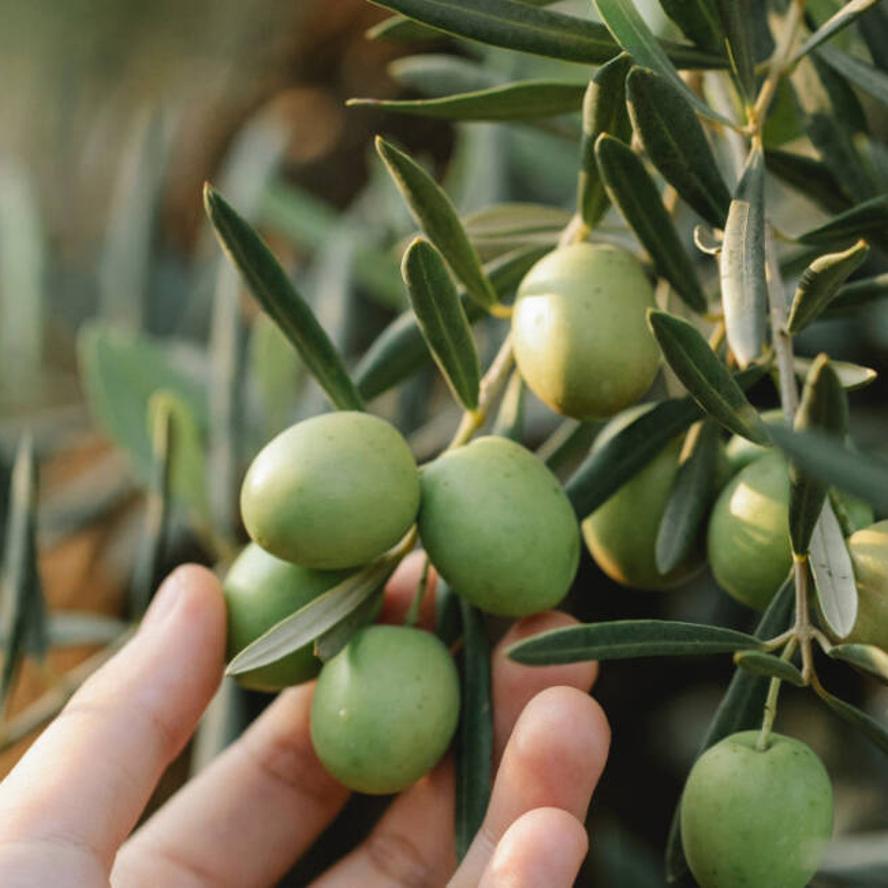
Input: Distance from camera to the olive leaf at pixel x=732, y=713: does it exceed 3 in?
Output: yes
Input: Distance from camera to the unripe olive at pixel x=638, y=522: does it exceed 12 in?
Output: no
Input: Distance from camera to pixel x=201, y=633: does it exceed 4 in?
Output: yes
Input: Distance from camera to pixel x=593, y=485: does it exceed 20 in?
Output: no
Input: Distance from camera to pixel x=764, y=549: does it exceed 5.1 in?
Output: yes
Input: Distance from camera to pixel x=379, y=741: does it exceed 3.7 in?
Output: yes
